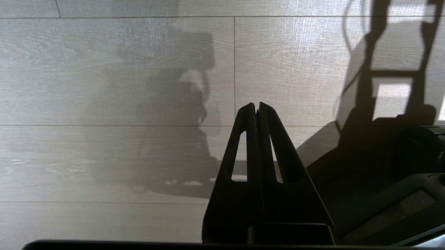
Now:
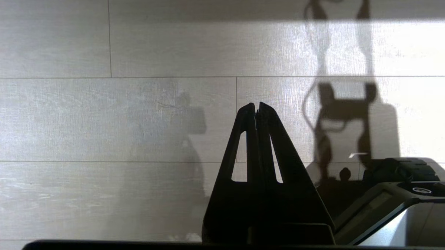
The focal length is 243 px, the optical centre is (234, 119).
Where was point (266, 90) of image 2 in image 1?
[275, 36]
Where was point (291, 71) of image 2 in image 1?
[310, 9]
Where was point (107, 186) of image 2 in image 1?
[86, 151]
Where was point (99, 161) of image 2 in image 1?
[70, 125]
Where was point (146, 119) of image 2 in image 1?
[118, 75]
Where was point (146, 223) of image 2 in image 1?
[137, 187]
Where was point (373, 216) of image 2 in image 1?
[405, 224]
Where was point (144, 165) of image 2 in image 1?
[125, 129]
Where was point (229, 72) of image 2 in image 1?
[224, 10]
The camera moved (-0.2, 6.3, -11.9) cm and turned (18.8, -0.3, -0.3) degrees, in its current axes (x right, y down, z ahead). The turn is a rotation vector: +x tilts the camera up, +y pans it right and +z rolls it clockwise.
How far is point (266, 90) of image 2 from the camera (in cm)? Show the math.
Same point in image 1: (275, 36)
Lens distortion: small
Corrected for the turn = (275, 36) rotated by (-18.8, 0.3, 0.3) degrees = (274, 119)
Shift in y = 119 - 90 = 29 px
Pixels from centre = 119 - 119 = 0 px
Depth = (focal length · move down - pixels from centre · move ahead) / shift = (243 · 6.3 - 0 · (-11.9)) / 29 = (1530.9 - 0) / 29 = 1530.9 / 29 = 52.8 cm
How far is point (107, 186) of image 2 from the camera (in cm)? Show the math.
Same point in image 1: (86, 151)
Lens distortion: small
Corrected for the turn = (86, 151) rotated by (-18.8, 0.3, 0.3) degrees = (72, 238)
Shift in y = 238 - 186 = 52 px
Pixels from centre = 238 - 119 = 119 px
Depth = (focal length · move down - pixels from centre · move ahead) / shift = (243 · 6.3 - 119 · (-11.9)) / 52 = (1530.9 - (-1416.1)) / 52 = 2947 / 52 = 56.7 cm
